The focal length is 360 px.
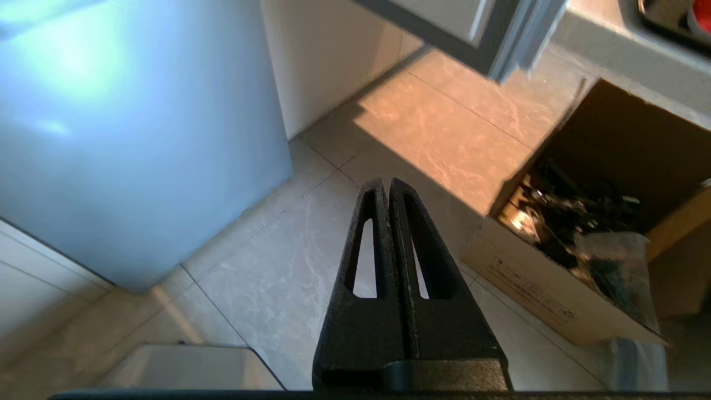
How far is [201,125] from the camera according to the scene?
2.705 ft

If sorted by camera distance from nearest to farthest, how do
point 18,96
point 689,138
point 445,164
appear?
point 18,96
point 689,138
point 445,164

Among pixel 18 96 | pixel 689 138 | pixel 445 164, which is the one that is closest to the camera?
pixel 18 96

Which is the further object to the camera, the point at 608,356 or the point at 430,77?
the point at 430,77

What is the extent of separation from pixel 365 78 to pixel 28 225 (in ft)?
3.505

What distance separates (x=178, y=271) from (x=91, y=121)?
0.583m

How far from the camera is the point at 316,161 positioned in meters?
1.308

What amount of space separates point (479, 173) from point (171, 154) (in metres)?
0.997

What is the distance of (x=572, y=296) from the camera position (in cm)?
85.1

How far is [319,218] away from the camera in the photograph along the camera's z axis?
3.924 ft

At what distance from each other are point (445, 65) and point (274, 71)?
0.901 meters

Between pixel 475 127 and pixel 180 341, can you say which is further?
pixel 475 127

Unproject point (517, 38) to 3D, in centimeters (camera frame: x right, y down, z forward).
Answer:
(16.1, -16.3, 35.6)

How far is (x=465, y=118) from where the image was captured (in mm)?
1433

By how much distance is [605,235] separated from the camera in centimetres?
91.5

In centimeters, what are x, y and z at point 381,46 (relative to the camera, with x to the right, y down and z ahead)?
(8.9, -55.9, 129.8)

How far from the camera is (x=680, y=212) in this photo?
108.1 centimetres

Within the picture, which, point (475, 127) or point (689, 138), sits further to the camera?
point (475, 127)

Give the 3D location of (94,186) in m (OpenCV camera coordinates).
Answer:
(-0.529, -0.028, 0.716)

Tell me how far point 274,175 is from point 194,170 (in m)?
0.307

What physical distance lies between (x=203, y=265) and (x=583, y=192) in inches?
48.02

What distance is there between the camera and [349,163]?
4.289 feet

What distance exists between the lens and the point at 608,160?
1.104 meters
